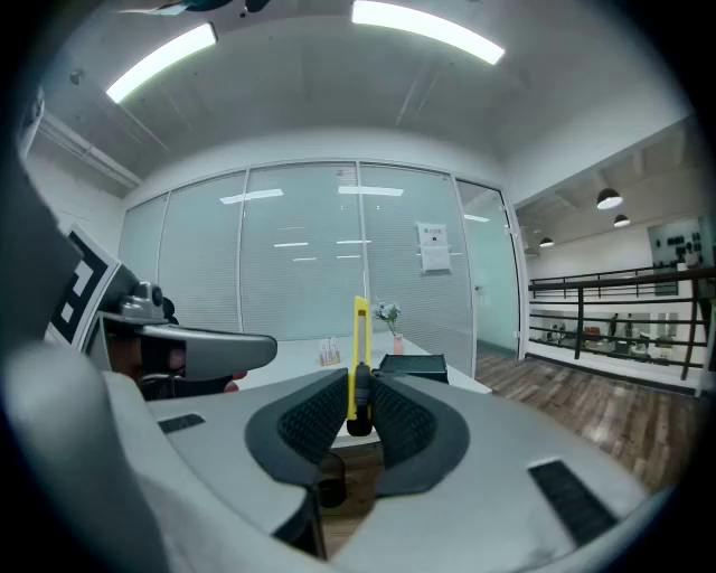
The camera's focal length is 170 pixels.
Q1. Identify the one closer to the camera: the spot at pixel (297,168) or the yellow utility knife located at (358,358).
A: the spot at pixel (297,168)
B: the yellow utility knife located at (358,358)
A1. B: the yellow utility knife located at (358,358)

Q2. Guess how far the spot at pixel (376,197) is from the lens.
A: 10.3 ft
B: 5.0 ft
C: 2.4 ft
D: 21.5 ft
A2. B: 5.0 ft

Q3. Distance of the spot at pixel (346,166) relative to the yellow utility knife located at (358,358)?
A: 11.1 ft
B: 6.0 ft
A3. B: 6.0 ft

Q4. Which of these is closer to the viewer: the spot at pixel (238,275) or the spot at pixel (479,289)?
A: the spot at pixel (238,275)
B: the spot at pixel (479,289)
A4. A: the spot at pixel (238,275)

Q5. What's the range from the camera to the spot at pixel (346,166)?
A: 4.9 ft
B: 10.0 ft
C: 42.2 ft
D: 20.5 ft
A5. A: 4.9 ft

